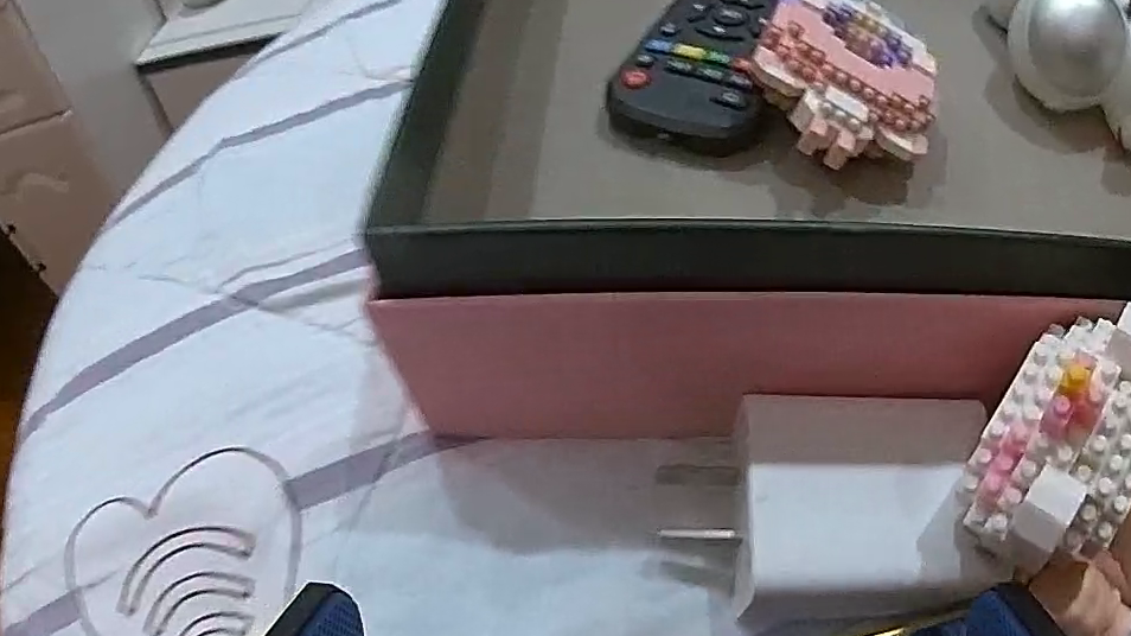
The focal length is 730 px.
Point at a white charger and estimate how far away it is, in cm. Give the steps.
Location: (850, 506)
Endpoints: (826, 398), (839, 617)
Size in the image = √((839 − 826)² + (617 − 398)²) = 219 px
Actual size ≈ 4.0 cm
Distance from the camera = focal length × actual size / size in the image = 730 × 4.0 / 219 = 13.3 cm
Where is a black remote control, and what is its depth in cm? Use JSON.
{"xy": [685, 88], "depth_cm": 19.0}
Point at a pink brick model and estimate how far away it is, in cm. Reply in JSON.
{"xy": [850, 76], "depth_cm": 16.8}
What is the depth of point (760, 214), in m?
0.180
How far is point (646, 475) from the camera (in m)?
0.145
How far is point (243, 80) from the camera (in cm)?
22.3
